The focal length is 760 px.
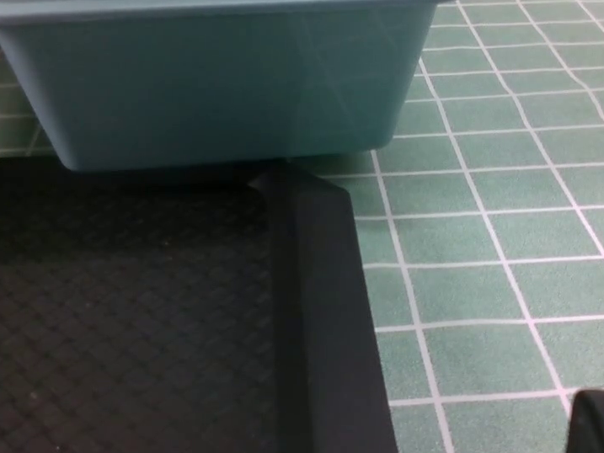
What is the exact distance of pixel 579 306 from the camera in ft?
1.067

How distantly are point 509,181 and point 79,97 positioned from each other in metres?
0.218

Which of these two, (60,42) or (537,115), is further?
(537,115)

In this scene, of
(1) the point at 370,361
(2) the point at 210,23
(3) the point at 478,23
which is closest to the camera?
(1) the point at 370,361

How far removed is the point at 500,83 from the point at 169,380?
1.003 feet

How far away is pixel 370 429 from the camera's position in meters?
0.242

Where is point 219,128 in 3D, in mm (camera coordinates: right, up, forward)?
(-40, 47, 374)

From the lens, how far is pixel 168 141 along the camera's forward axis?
1.235 feet

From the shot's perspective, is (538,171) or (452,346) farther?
(538,171)

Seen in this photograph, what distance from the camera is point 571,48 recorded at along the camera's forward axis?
1.748ft

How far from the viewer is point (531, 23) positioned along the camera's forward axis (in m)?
0.567

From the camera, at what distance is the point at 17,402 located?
0.955ft

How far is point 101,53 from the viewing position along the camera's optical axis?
0.331 meters

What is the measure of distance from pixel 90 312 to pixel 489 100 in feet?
0.907

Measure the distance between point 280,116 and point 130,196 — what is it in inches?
3.46

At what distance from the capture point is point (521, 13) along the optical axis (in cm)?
58.2

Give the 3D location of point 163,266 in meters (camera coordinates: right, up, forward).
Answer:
(-0.063, -0.018, 0.351)

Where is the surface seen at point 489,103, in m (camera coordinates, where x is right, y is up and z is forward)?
(0.117, 0.077, 0.471)

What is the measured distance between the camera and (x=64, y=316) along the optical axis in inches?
12.88

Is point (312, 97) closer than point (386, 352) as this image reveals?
No

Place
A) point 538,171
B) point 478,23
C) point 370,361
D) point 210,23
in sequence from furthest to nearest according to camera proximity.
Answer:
point 478,23 > point 538,171 > point 210,23 > point 370,361

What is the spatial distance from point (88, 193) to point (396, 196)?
0.156 m

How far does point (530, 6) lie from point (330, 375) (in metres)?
0.437
